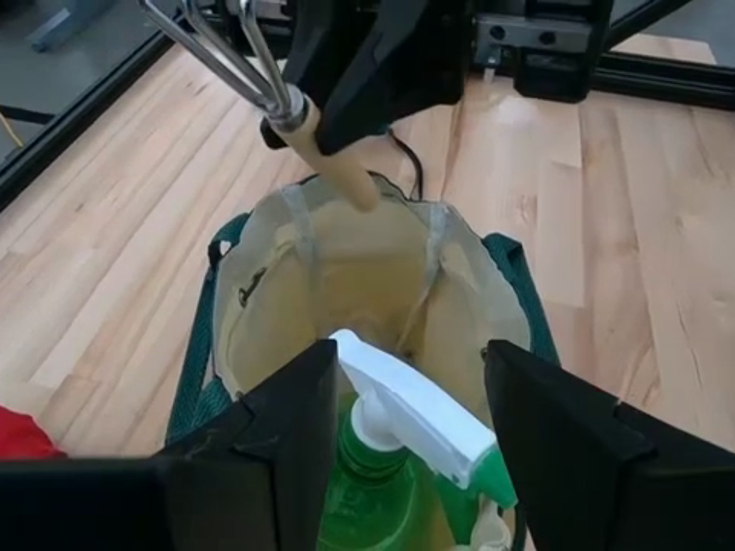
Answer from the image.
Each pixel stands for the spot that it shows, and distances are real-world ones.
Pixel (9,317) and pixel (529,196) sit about 0.459 m from each other.
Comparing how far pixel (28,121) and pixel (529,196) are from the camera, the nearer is pixel (529,196).
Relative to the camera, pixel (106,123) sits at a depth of 0.540 m.
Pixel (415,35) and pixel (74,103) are 0.497 m apart.
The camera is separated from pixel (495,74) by 0.641 m.
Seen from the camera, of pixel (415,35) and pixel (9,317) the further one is pixel (9,317).
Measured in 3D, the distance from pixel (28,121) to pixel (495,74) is 2.070 m.
